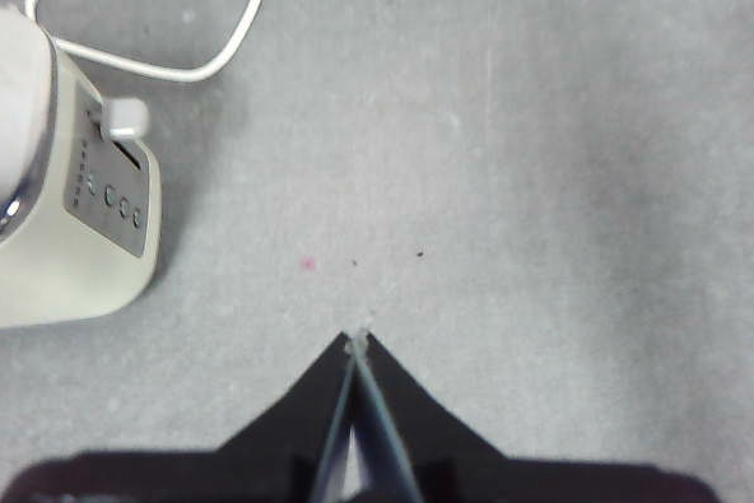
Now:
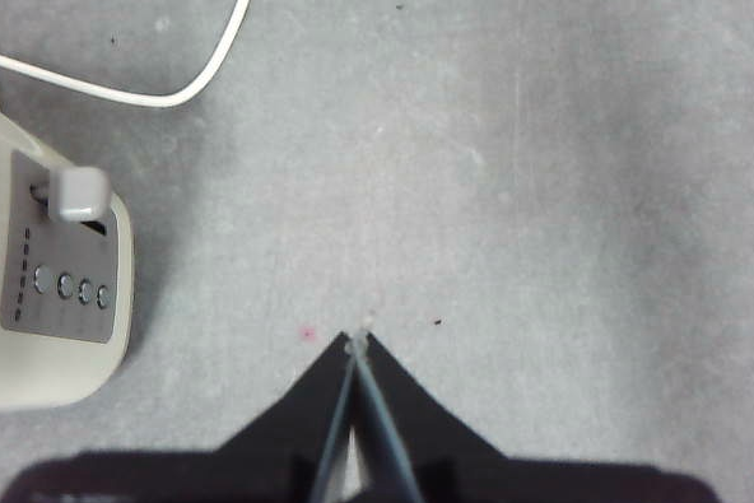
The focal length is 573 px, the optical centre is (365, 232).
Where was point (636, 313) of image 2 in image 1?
[589, 247]
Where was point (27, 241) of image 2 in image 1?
[84, 149]
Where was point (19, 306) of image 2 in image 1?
[77, 196]
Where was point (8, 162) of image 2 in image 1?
[73, 88]
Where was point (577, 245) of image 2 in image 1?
[539, 191]
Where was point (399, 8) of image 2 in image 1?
[388, 2]
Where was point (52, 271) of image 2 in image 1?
[101, 181]
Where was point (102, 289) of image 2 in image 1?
[136, 212]
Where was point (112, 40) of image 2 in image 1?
[146, 29]
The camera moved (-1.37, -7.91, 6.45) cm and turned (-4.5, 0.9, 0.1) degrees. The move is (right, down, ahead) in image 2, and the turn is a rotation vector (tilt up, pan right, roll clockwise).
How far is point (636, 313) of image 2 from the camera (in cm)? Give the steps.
Match in image 1: (589, 247)
Lens distortion: small
Without the rotation = (589, 247) rotated by (4.5, -0.9, -0.1) degrees = (579, 202)
Disparity in y = 202 - 313 = -111 px
Pixels from centre = 202 - 232 = -30 px
Depth = (focal length * move down - pixels from centre * move ahead) / disparity = (573 * (-7.91) - (-30) * 6.45) / (-111) = (-4532.43 - (-193.5)) / (-111) = -4338.93 / (-111) = 39.1 cm
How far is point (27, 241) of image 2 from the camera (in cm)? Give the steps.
Match in image 1: (84, 149)
Lens distortion: small
Without the rotation = (84, 149) rotated by (4.5, -0.9, -0.1) degrees = (68, 102)
Disparity in y = 102 - 241 = -139 px
Pixels from centre = 102 - 232 = -130 px
Depth = (focal length * move down - pixels from centre * move ahead) / disparity = (573 * (-7.91) - (-130) * 6.45) / (-139) = (-4532.43 - (-838.5)) / (-139) = -3693.93 / (-139) = 26.6 cm
